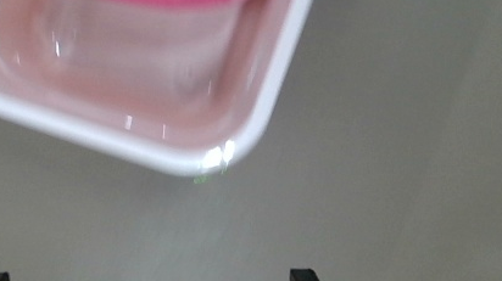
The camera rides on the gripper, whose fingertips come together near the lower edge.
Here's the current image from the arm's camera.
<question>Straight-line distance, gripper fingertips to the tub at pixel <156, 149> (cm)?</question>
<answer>Approx. 17 cm.</answer>
